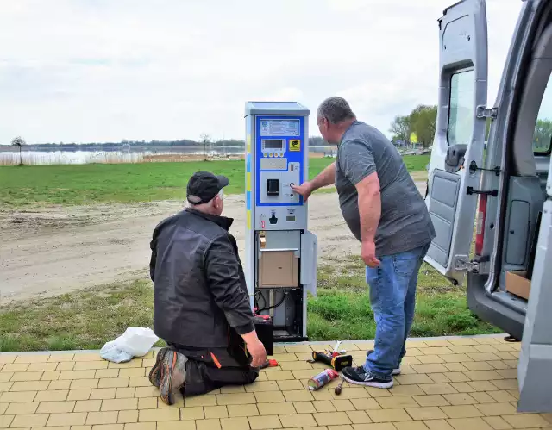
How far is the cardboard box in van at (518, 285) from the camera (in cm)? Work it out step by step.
Endpoints: (521, 271), (521, 298)
Actual span: about 20.0 cm
Span in pixels = 298 - 271 = 27 px
Focal length: about 600 px
Depth = focal length * actual span / span in pixels = 600 * 20.0 / 27 = 444.4 cm
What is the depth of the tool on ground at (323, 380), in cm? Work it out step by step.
Endpoints: (308, 388), (336, 371)
Actual span: about 24.4 cm
Span in pixels = sqrt((336 - 308)^2 + (388 - 371)^2) = 33 px
Depth = focal length * actual span / span in pixels = 600 * 24.4 / 33 = 443.6 cm
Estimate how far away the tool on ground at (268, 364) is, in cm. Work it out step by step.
Endpoints: (260, 367), (278, 364)
Actual span: about 14.7 cm
Span in pixels = sqrt((278 - 260)^2 + (367 - 364)^2) = 18 px
Depth = focal length * actual span / span in pixels = 600 * 14.7 / 18 = 490.0 cm
